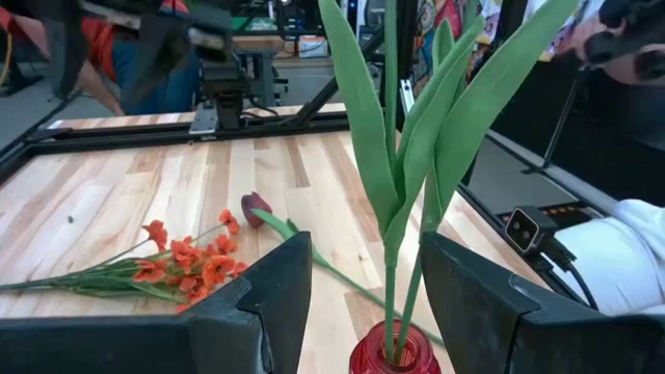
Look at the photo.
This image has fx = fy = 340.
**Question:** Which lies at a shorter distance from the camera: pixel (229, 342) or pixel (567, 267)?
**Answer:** pixel (229, 342)

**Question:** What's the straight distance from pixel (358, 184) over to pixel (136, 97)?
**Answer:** around 0.361 metres

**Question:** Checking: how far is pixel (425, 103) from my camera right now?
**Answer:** around 0.136 metres

